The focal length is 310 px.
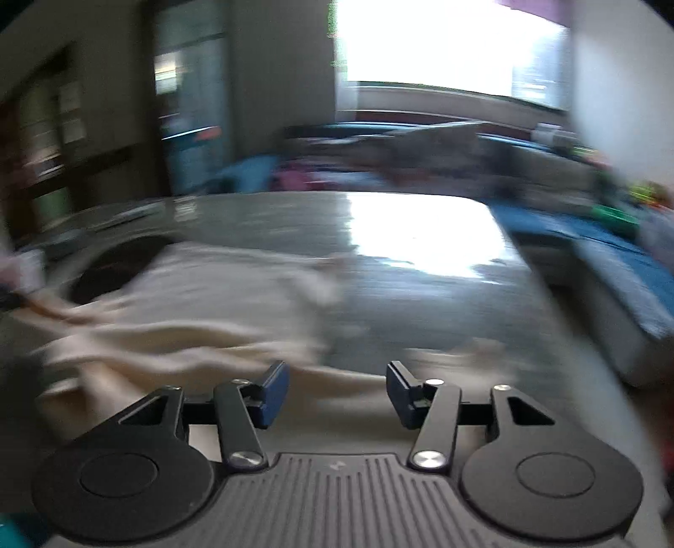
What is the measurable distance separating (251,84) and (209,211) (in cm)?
173.8

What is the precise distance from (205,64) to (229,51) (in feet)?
7.566

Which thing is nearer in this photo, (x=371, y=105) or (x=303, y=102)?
(x=303, y=102)

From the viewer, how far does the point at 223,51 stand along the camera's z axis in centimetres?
160.3

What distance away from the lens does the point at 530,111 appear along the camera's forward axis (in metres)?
2.026

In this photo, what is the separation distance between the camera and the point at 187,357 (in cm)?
24.9

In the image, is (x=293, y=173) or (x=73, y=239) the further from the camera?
(x=293, y=173)

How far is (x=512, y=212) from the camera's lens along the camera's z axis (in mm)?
1502

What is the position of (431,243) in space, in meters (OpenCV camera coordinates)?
(0.137, -0.072, 0.443)

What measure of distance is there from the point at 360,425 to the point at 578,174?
222.5 centimetres

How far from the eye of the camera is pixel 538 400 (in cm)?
20.9

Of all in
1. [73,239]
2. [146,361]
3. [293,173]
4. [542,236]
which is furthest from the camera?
[293,173]

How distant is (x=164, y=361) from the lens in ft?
0.804

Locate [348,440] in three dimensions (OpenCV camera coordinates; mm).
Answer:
(7, 102, 199)

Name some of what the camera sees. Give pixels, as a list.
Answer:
- blue-covered bench (611, 253)

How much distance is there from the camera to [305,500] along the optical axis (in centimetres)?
4.7

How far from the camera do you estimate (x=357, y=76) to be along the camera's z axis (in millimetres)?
2266

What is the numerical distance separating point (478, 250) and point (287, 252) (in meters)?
0.276
